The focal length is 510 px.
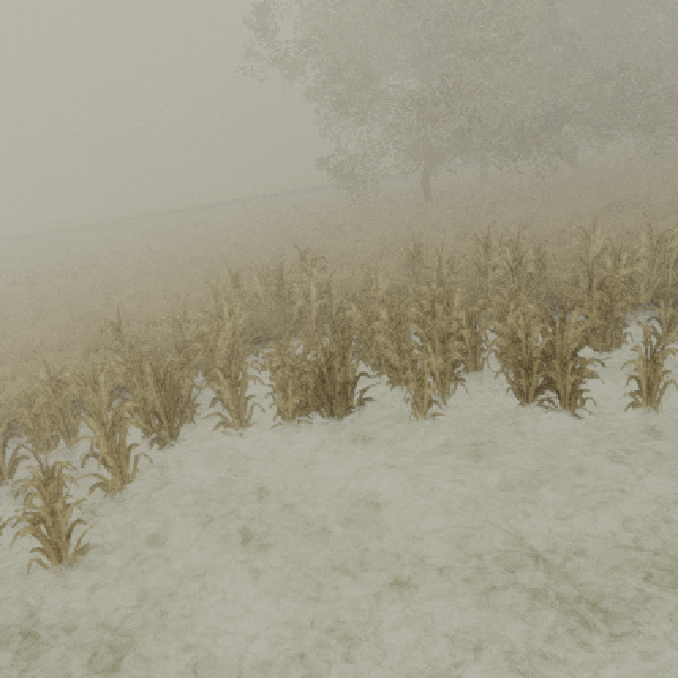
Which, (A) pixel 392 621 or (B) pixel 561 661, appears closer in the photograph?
(B) pixel 561 661

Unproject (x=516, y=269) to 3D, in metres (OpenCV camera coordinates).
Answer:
(3.30, -1.36, 9.96)

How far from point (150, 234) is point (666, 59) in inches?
1129

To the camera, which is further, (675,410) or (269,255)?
(269,255)

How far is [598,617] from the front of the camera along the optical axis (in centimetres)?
533

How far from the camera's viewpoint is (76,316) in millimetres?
14142

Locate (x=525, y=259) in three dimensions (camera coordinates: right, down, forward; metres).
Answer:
(3.36, -1.49, 9.64)

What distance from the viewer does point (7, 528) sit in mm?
6747

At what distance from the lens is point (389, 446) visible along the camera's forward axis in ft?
26.5

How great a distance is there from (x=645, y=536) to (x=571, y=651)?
5.97 ft

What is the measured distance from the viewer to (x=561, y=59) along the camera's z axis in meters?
22.5

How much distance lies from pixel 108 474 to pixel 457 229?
46.5ft

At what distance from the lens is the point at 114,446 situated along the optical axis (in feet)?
21.9

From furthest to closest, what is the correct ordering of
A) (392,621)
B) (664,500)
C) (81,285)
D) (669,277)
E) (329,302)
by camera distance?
1. (81,285)
2. (669,277)
3. (329,302)
4. (664,500)
5. (392,621)

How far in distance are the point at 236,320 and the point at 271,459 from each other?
2783 mm

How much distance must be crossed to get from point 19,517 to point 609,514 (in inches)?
262

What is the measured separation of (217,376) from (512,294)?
5.52 meters

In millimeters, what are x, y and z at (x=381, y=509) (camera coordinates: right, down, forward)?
(513, 2210, 6934)

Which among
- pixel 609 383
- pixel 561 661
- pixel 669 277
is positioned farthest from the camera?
pixel 669 277

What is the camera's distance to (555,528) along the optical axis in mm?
6373

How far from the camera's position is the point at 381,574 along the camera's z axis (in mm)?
5967

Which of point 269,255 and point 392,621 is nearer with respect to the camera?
point 392,621

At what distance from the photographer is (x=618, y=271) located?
9573 mm
